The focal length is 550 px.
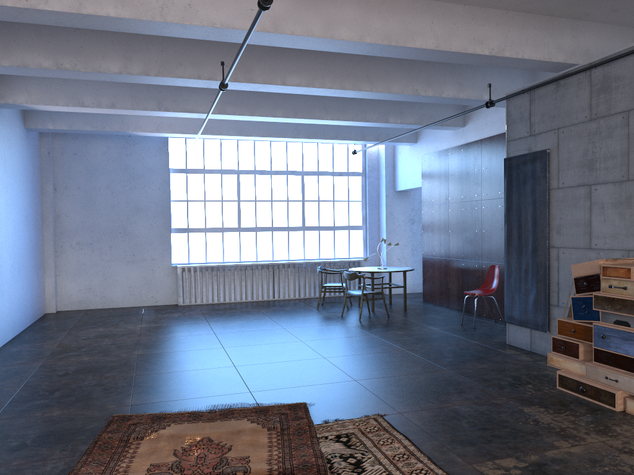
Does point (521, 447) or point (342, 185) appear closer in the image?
point (521, 447)

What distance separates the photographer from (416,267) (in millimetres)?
13533

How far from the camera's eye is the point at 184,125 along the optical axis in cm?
1050

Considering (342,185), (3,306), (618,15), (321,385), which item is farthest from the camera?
(342,185)

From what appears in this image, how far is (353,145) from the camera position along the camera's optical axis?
13445mm

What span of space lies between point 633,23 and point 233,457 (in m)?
6.46

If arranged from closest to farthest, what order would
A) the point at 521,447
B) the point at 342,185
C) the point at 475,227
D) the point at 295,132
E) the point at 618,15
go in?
the point at 521,447
the point at 618,15
the point at 475,227
the point at 295,132
the point at 342,185

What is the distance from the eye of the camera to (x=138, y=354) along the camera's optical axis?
7.18m

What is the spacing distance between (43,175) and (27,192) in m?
1.39

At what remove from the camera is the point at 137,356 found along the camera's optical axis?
7062 millimetres

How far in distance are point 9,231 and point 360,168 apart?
7752 millimetres

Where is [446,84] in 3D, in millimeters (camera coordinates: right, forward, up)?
(1524, 7869, 2372)

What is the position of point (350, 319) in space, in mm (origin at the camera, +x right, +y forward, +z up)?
(174, 9670, -1235)

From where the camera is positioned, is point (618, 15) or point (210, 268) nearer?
point (618, 15)

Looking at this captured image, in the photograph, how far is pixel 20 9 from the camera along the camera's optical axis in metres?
4.58

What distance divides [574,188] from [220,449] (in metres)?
4.68

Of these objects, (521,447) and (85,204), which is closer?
(521,447)

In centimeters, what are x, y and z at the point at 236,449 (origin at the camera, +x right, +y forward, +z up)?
(-74, 391, -143)

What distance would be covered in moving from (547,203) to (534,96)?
1.37 meters

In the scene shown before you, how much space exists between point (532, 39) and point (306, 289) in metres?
7.98

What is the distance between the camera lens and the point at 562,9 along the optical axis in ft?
19.8

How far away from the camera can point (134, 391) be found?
549 cm

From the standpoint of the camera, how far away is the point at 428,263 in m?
11.7
